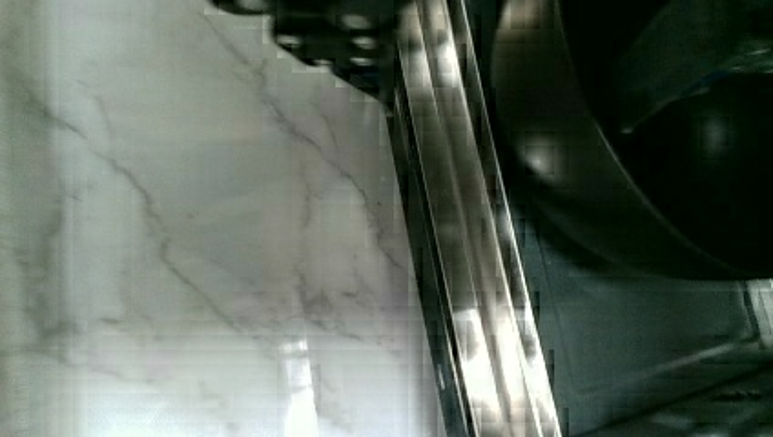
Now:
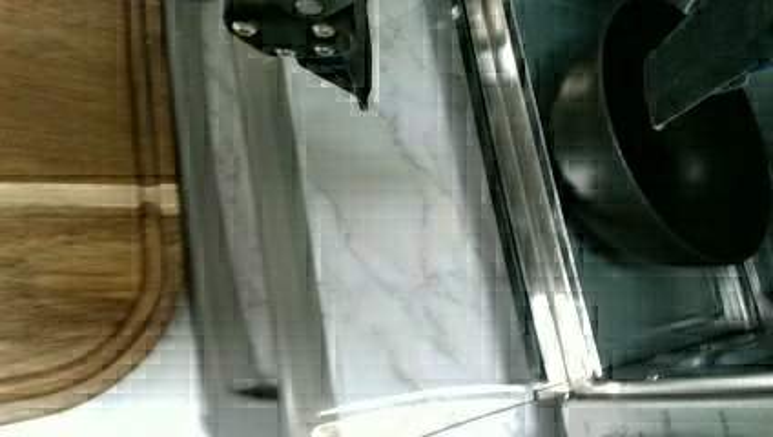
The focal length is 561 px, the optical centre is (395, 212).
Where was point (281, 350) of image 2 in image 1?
out of view
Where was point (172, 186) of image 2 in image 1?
out of view
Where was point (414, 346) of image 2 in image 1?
[275, 412]
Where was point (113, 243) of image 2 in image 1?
out of view
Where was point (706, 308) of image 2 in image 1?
[734, 332]
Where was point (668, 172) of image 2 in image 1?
[677, 144]
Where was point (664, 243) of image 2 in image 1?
[664, 248]
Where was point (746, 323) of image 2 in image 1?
out of view
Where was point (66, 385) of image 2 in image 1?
out of view
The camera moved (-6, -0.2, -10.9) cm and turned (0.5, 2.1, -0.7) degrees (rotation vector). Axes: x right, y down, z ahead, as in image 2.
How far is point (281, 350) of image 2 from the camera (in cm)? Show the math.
In image 1: out of view, so can't triangulate
Depth ≈ 20.2 cm
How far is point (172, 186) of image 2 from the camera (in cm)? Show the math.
In image 1: out of view, so can't triangulate
Depth ≈ 24.0 cm
